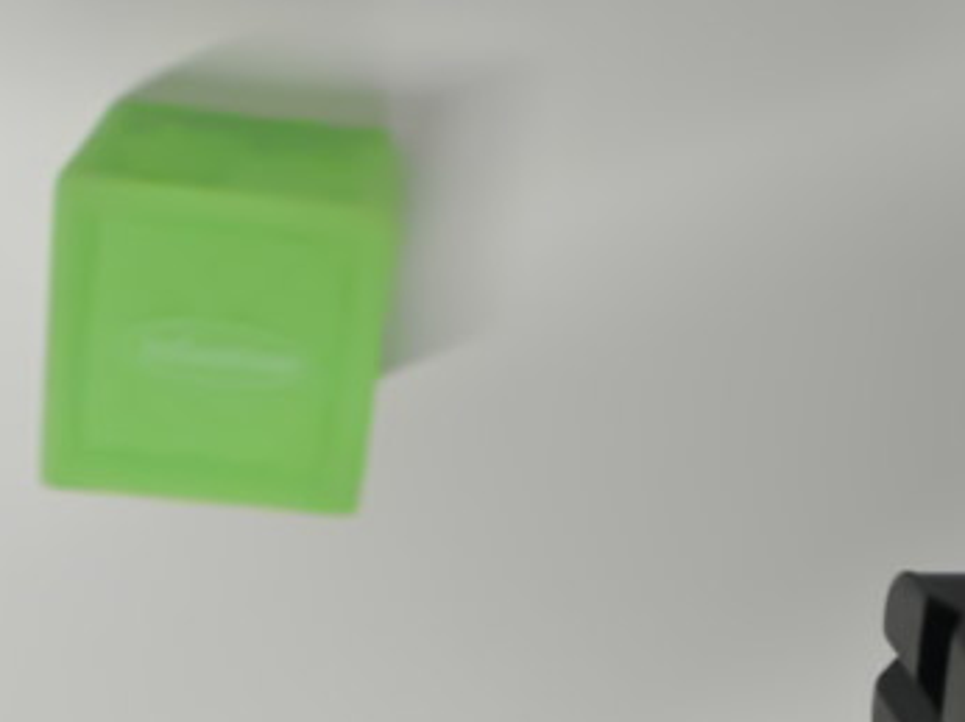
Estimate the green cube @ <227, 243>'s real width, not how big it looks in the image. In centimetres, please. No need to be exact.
5 centimetres
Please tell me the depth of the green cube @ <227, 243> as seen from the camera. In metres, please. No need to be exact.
0.22 metres
